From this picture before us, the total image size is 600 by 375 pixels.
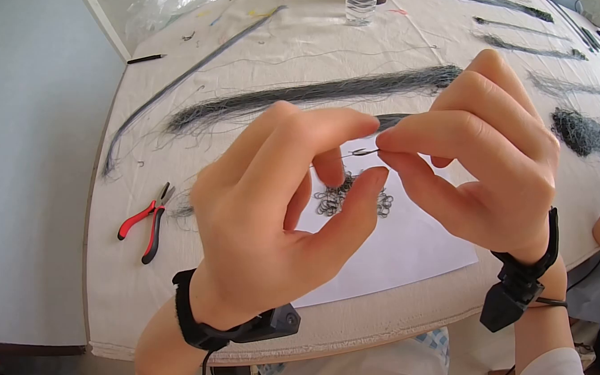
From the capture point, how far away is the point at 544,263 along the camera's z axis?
133 mm

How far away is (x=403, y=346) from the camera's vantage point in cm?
39.2

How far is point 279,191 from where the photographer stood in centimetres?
9.7

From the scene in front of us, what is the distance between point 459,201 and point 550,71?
727mm

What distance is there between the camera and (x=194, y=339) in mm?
163

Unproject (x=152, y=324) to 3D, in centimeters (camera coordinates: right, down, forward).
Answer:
(-14.2, 12.5, 20.6)

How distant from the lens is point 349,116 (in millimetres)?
102

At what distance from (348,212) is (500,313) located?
14.1cm

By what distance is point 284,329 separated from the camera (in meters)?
0.194

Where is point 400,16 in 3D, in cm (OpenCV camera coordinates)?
(22.2, -39.8, 50.8)

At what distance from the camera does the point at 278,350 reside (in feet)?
0.902

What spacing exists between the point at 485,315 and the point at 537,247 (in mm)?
62

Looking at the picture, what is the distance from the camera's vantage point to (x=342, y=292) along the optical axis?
0.296 meters

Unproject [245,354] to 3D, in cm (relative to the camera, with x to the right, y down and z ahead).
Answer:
(-6.9, 19.6, 27.7)

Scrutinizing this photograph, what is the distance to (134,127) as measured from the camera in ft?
1.432
